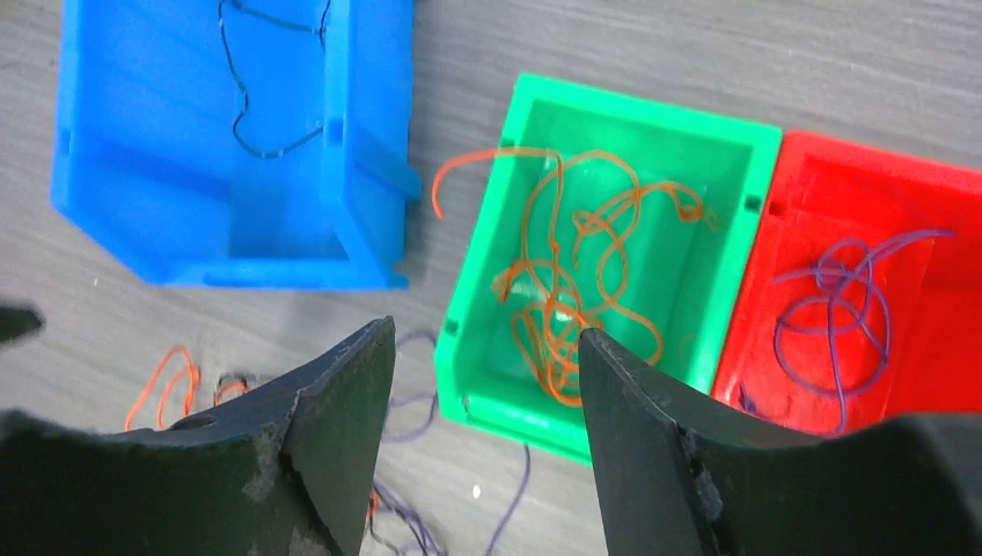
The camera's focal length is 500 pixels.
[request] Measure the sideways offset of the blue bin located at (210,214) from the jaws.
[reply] Left: 18.4 centimeters.
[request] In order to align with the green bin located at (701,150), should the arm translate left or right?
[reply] Right.
